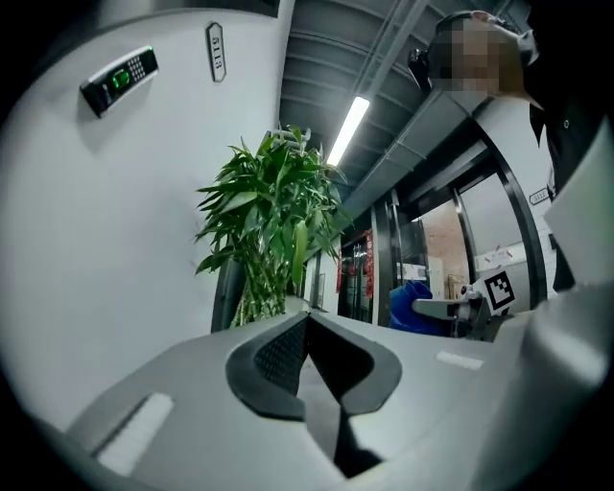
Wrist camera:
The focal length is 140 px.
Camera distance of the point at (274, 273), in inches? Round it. ~22 inches
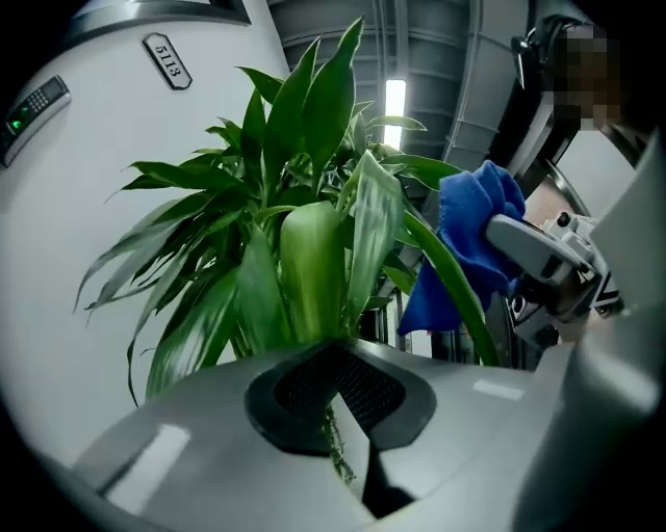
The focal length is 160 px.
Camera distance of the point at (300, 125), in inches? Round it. ~7 inches
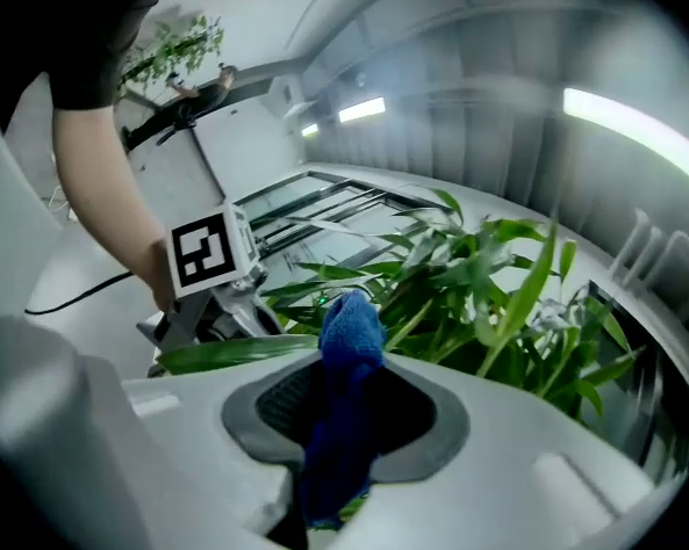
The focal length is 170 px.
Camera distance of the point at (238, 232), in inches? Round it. ~5 inches
